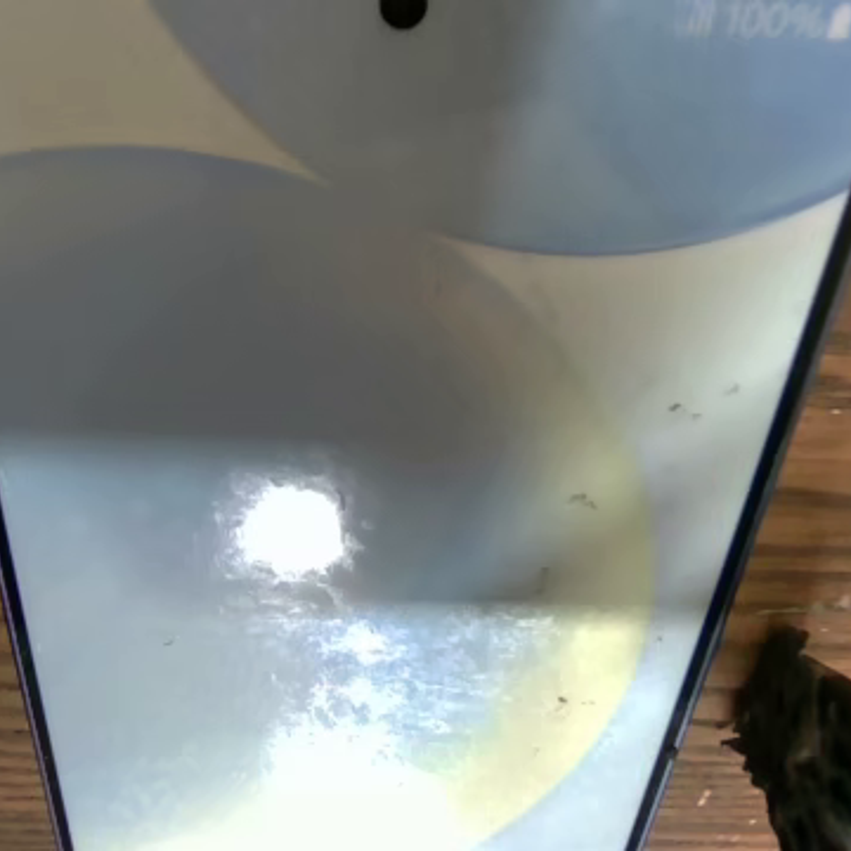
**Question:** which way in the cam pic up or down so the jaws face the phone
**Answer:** up

